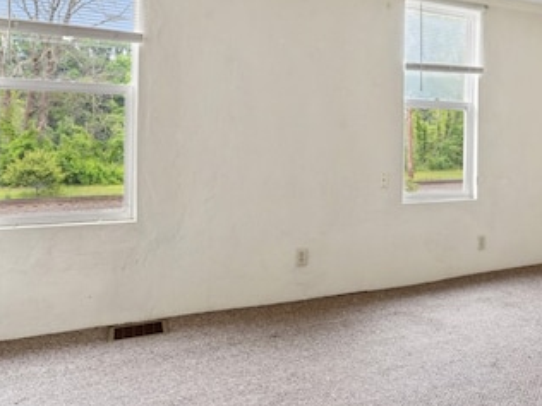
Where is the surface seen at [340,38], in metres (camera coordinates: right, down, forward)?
(0.52, -1.24, 3.65)

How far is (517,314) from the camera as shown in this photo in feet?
10.7

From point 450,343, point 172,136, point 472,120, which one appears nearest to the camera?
point 450,343

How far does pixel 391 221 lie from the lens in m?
3.93

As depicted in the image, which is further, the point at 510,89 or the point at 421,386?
the point at 510,89

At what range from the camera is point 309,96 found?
3.65 m

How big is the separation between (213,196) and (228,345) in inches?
38.8

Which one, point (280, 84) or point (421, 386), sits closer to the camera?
point (421, 386)

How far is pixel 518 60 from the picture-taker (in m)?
4.12

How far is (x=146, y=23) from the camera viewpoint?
332 cm

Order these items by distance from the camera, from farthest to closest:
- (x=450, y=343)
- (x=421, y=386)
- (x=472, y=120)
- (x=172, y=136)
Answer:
1. (x=472, y=120)
2. (x=172, y=136)
3. (x=450, y=343)
4. (x=421, y=386)

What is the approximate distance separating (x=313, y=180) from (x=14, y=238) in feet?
5.95

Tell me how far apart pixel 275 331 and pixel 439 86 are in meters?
2.35

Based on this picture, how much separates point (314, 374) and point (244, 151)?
62.2 inches

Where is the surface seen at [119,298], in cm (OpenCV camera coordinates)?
(-89, 57, 350)

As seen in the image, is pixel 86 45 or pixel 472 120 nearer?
pixel 86 45

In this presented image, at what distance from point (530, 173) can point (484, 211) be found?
642 millimetres

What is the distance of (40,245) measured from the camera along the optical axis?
3.35 metres

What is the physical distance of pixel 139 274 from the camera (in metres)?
3.51

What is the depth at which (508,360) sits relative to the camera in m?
2.61

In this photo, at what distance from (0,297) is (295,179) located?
183 centimetres

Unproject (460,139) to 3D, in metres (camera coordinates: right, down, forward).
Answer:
(1.65, -0.54, 4.13)

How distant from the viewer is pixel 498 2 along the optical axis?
3985 millimetres
